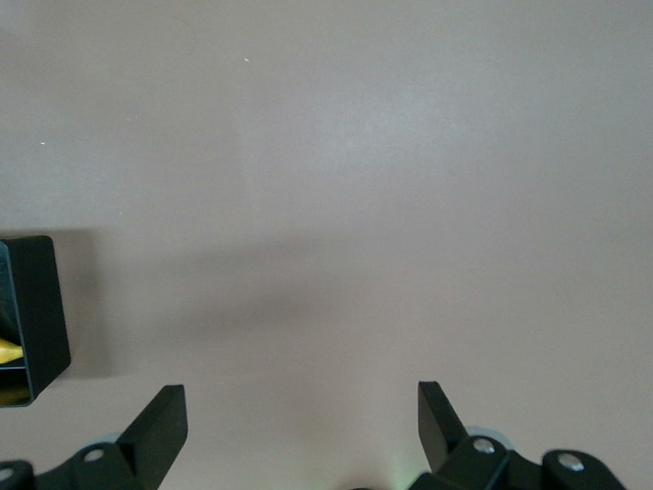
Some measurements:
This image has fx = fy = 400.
**Could you work out the distance between the box at <36, 306> and the spot at pixel <35, 331> in centimeters?**
Approximately 3.5 cm

**I want to know how far the spot at pixel <369, 284> is from the camera. Measure in centimeters.**
Approximately 63.5 cm

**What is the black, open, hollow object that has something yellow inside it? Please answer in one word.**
Box

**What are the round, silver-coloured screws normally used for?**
Fastening parts together

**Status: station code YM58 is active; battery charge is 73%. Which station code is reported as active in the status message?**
Station code YM58

**Depth estimate for the box at <36, 306>, please. Measure in centimeters.**
Approximately 56.7 cm

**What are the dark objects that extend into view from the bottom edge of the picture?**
They are the fingers of a gripper.

**In the actual world, the spot at pixel <333, 133> is how far from the spot at pixel <369, 284> in centimeters?**
Approximately 24.2 cm

